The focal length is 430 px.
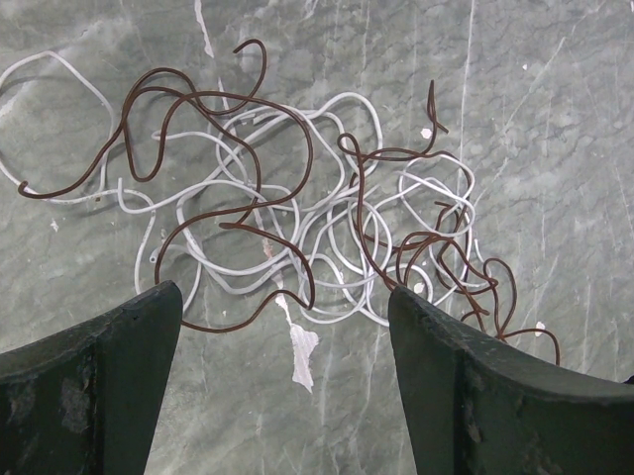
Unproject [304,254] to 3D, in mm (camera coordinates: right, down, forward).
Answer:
(-7, 10, 233)

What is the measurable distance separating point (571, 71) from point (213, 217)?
27.9 cm

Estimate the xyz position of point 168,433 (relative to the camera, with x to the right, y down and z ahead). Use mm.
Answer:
(-73, 97, 206)

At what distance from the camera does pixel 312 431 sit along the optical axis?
9.27 inches

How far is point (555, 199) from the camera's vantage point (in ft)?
1.01

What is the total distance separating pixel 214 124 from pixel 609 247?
30.5cm

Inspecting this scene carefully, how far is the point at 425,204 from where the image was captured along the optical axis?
0.26 metres

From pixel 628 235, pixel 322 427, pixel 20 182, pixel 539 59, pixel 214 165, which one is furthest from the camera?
pixel 628 235

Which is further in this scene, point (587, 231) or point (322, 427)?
point (587, 231)

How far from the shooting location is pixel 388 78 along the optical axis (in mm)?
254

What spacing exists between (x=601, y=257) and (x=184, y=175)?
0.31 meters

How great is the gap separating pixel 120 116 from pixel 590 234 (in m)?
0.33

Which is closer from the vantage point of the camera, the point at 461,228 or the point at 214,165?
the point at 214,165

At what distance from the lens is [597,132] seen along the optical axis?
32.6 centimetres

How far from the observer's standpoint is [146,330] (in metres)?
0.11

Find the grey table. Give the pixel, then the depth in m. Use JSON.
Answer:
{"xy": [595, 119], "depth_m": 0.325}

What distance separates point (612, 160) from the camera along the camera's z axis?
0.33 meters

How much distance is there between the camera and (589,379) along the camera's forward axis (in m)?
0.07
